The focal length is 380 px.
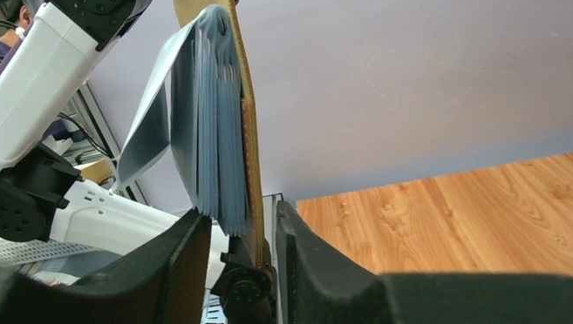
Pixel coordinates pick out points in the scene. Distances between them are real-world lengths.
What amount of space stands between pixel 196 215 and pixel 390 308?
9.6 cm

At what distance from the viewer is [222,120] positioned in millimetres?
108

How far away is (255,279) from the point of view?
443 millimetres

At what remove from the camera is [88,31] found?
29.8cm

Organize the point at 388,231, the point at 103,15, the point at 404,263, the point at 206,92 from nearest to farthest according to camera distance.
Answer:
the point at 206,92 < the point at 103,15 < the point at 404,263 < the point at 388,231

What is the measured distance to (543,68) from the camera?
2.198 feet

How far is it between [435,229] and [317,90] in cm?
30.7

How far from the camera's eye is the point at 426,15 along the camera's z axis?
622mm

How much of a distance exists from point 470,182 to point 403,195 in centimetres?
11.9

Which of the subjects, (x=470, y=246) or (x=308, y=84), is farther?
(x=308, y=84)

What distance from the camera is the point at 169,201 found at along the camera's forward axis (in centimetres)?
79.0

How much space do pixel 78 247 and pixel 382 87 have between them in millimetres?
675

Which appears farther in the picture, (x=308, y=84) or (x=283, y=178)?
(x=283, y=178)

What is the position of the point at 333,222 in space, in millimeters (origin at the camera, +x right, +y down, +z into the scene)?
(83, 109, 684)

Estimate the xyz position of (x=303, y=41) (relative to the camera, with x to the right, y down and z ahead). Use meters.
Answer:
(0.027, -0.204, 0.637)

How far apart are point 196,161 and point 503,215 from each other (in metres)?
0.629

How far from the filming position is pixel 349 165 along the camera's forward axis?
2.486ft

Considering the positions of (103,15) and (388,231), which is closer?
(103,15)

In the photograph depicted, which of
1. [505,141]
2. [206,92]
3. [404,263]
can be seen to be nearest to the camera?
[206,92]

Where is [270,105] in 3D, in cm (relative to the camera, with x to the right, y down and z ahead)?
(-3.0, -10.4, 69.4)

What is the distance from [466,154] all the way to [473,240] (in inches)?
8.77

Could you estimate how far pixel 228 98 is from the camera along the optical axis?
107mm

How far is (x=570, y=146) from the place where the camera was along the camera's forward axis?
2.437 ft
